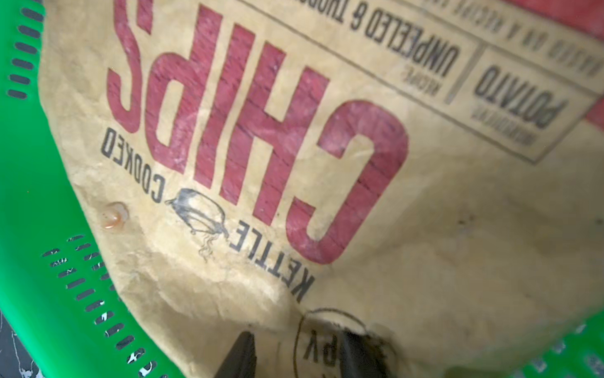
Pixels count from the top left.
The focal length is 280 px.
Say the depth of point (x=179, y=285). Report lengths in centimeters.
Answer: Estimated at 11.9 centimeters.
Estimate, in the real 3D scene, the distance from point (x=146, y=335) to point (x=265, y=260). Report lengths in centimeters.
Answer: ~7.0 centimeters
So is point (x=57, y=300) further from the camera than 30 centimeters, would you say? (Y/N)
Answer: N
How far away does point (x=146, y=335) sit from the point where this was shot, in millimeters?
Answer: It's 123 millimeters away.
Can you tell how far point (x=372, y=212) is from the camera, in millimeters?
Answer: Depth: 84 millimeters.
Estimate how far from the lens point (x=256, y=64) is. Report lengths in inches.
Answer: Its depth is about 3.2 inches.
